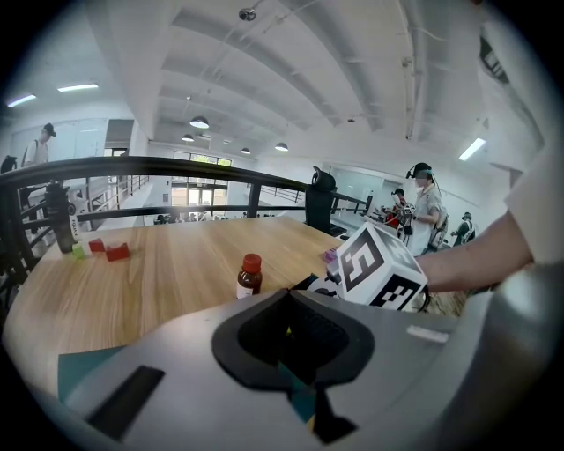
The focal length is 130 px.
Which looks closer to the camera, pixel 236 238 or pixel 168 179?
pixel 236 238

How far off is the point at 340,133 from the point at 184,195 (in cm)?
713.5

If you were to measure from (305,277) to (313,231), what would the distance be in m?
0.43

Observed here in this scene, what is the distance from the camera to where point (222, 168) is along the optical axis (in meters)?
0.63

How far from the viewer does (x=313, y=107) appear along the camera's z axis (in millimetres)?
3476

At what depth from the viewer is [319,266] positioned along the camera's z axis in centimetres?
42.5

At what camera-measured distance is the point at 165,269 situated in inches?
9.65

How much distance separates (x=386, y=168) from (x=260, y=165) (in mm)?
5771

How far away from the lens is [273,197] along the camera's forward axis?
6.32 m

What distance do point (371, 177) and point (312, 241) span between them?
195.69 inches

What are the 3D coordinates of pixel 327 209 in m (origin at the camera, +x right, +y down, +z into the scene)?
(0.387, -0.126, 1.134)

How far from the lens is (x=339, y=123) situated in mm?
3974

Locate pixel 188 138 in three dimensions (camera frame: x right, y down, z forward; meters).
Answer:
(-4.010, -3.572, 4.304)

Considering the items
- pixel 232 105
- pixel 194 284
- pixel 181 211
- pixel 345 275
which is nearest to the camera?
pixel 345 275

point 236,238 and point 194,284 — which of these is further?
point 236,238

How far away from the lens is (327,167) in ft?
16.06

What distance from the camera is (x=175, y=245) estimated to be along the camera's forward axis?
1.121 feet

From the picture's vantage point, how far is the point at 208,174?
0.60 metres

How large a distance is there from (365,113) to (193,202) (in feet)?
24.76

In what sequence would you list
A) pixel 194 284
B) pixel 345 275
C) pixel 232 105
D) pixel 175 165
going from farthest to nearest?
pixel 232 105 > pixel 175 165 > pixel 194 284 > pixel 345 275

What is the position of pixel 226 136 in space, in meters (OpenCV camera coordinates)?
(-2.567, -3.933, 5.132)

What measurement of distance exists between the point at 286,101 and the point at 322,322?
17.626ft
